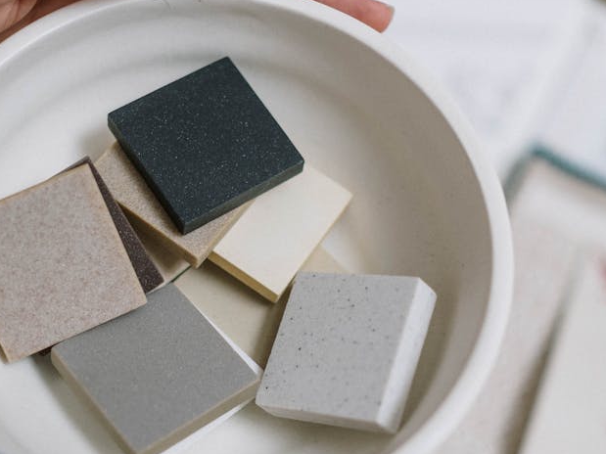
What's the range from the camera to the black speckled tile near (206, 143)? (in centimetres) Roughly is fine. I'd say 35 centimetres.
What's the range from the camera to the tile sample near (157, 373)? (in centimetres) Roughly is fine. I'd say 33 centimetres.
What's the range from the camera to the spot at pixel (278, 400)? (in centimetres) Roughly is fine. I'd say 33 centimetres.
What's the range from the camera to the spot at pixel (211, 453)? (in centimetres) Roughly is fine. I'd say 34 centimetres.
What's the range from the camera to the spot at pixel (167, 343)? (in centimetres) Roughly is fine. I'd say 34 centimetres.
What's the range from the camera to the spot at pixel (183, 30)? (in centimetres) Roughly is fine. I'd say 36 centimetres.
